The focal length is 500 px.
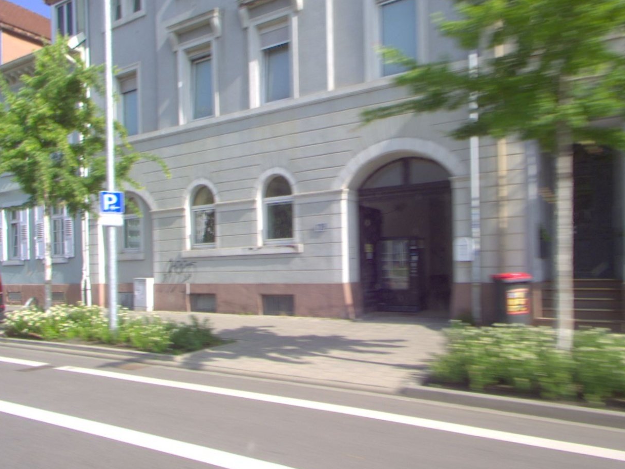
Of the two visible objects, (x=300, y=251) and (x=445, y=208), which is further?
(x=445, y=208)

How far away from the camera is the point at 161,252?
600 inches

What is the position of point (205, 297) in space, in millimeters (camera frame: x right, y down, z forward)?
(-3094, 1745, 14565)

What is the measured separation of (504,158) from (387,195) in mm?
2935

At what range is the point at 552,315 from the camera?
31.4 feet

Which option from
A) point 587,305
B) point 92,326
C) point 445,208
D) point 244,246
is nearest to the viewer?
point 587,305

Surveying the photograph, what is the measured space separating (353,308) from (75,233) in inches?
428

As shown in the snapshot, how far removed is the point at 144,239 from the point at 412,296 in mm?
8546

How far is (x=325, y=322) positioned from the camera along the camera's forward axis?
11.7 metres

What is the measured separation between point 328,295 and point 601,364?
7.39 metres

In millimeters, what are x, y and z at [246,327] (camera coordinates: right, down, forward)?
(-1518, 2070, 11623)

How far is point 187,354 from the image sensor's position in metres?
8.85

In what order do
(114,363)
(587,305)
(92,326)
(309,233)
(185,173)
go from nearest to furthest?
(114,363) < (587,305) < (92,326) < (309,233) < (185,173)

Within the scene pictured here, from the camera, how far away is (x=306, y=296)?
40.6ft

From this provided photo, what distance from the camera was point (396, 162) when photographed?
39.3 feet

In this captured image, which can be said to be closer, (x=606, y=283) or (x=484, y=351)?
(x=484, y=351)

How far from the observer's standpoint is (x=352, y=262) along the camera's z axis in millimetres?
12155

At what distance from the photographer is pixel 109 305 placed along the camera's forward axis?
54.7 ft

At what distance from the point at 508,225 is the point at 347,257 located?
3727mm

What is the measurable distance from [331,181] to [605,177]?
587 centimetres

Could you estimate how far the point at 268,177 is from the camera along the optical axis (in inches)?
519

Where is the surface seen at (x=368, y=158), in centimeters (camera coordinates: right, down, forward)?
(128, -167, 1163)

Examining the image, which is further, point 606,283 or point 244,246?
point 244,246
